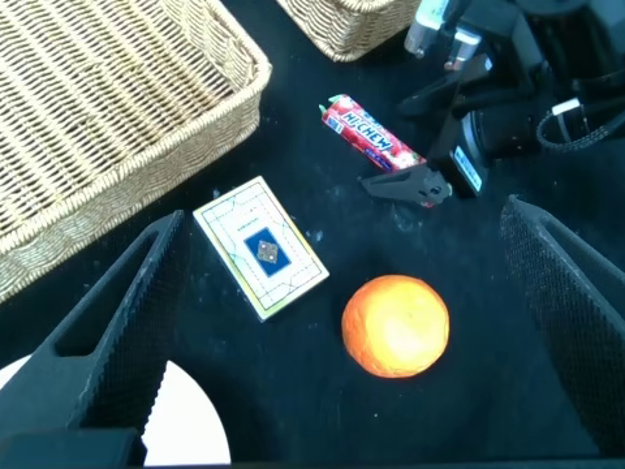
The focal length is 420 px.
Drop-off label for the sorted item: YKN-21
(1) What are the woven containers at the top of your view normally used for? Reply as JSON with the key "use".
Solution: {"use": "holding and storing items"}
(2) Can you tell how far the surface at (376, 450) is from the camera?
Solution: roughly 0.303 meters
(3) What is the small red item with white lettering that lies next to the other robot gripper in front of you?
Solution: A pack of Hi-Chew candy
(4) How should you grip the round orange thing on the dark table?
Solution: Gently, around its sides, without squeezing hard
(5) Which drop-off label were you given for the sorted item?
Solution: The drop-off label for the sorted item is YKN-21.
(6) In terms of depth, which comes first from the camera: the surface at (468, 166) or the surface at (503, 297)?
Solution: the surface at (468, 166)
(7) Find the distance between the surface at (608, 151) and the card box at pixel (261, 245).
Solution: roughly 0.391 meters
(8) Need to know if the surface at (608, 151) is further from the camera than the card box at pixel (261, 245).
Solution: yes
